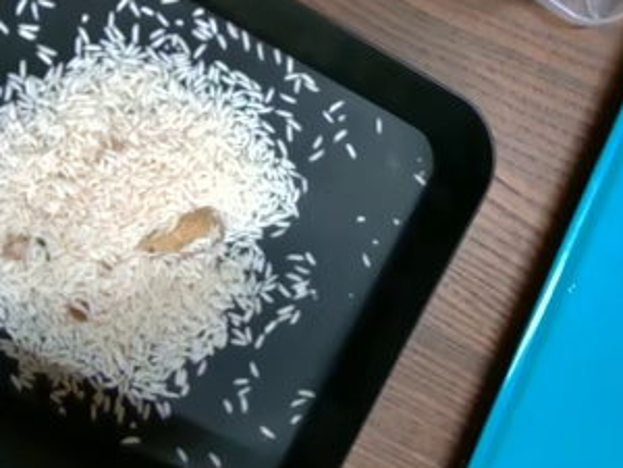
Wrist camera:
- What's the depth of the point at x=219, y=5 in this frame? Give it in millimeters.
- Its depth is about 256 mm.
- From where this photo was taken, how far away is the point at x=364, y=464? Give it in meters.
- The depth is 0.283 m.
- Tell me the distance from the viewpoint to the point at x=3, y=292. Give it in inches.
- I'd say 10.1 in.
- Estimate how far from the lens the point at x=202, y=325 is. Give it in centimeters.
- Approximately 26.7 cm.
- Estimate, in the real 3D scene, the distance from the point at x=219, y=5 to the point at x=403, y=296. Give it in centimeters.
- About 13.0 cm apart.
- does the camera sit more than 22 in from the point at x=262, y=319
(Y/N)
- N.
